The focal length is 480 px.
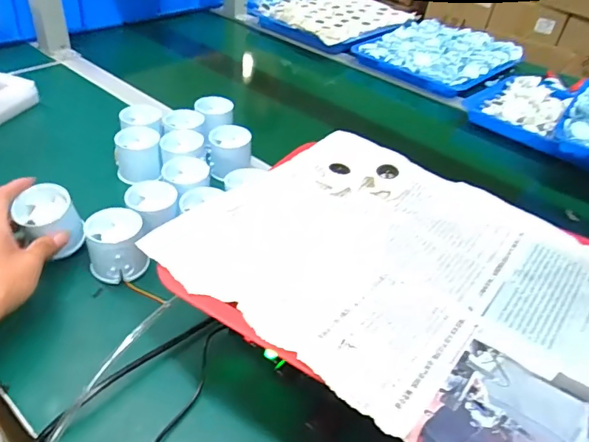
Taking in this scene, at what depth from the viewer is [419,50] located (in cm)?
97.3

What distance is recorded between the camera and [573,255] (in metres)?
0.41

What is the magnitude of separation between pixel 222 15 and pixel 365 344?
1044mm

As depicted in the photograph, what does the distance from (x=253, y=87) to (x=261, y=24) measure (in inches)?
8.11

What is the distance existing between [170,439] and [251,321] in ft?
0.37

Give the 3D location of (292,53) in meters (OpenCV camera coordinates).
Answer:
(-0.006, -0.378, 1.088)

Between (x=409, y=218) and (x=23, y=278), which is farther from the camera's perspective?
(x=409, y=218)

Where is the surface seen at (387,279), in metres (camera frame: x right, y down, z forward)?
(0.073, 0.047, 0.376)

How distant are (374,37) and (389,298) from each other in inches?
31.34

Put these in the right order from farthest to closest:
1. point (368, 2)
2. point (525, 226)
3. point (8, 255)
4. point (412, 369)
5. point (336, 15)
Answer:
point (368, 2)
point (336, 15)
point (525, 226)
point (8, 255)
point (412, 369)

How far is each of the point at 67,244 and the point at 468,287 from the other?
36.1cm

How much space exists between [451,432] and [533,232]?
0.747 ft

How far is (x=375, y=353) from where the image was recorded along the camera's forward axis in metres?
0.31

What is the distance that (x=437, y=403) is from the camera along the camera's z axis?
0.946 ft

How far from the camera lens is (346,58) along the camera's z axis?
1.00 meters

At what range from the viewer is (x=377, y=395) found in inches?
11.20

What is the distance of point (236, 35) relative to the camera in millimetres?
1191

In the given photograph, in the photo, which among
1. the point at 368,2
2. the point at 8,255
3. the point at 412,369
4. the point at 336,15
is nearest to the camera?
the point at 412,369

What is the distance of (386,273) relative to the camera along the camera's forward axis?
382mm

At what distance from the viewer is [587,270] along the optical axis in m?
0.40

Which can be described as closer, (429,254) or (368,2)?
(429,254)

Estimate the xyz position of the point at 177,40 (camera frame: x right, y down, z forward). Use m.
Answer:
(-0.275, -0.425, 1.127)

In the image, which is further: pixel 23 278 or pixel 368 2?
pixel 368 2
